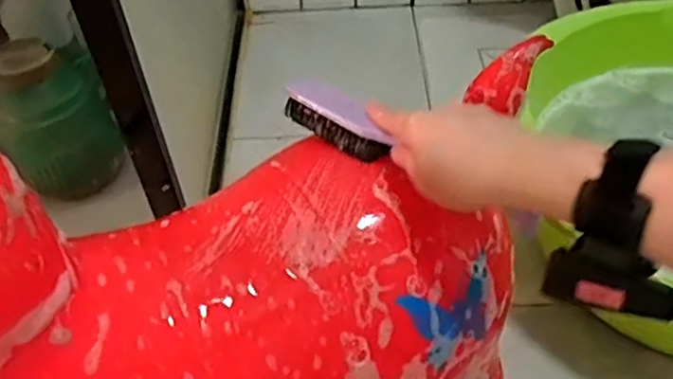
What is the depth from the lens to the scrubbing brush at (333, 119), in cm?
50.1
